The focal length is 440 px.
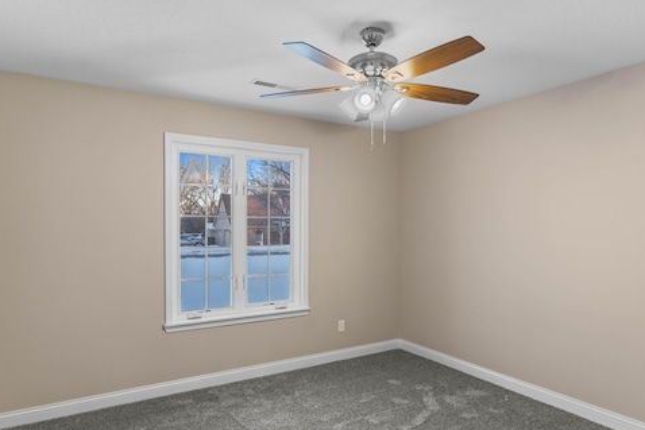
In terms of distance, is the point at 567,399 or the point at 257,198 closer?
the point at 567,399

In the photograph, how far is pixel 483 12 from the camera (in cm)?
230

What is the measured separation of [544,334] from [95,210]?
364cm

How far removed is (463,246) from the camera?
4235mm

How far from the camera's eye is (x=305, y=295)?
436 centimetres

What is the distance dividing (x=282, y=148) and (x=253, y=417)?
2368 mm

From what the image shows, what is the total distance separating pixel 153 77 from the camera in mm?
3261

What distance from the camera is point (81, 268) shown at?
3342 mm

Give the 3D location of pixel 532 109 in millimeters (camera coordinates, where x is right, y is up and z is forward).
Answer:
(1707, 850, 3635)

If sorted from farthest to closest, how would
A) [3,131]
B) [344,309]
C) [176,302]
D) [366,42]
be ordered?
[344,309], [176,302], [3,131], [366,42]

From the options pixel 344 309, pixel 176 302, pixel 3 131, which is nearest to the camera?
pixel 3 131

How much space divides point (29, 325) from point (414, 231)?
3548 mm

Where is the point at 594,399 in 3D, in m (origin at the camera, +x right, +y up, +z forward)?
(1.96, -1.34, 3.11)

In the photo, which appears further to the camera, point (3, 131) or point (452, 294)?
point (452, 294)

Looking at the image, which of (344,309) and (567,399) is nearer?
(567,399)

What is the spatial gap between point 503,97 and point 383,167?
1.51 m

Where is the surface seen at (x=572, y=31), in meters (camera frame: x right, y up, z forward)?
(1.38, 1.01, 2.49)

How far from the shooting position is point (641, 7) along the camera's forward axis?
2.22 metres

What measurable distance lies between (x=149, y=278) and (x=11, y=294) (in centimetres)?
91

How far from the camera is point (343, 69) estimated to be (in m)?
2.30

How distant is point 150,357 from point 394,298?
2614 mm

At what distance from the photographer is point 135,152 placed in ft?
11.7

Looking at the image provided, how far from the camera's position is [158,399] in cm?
349
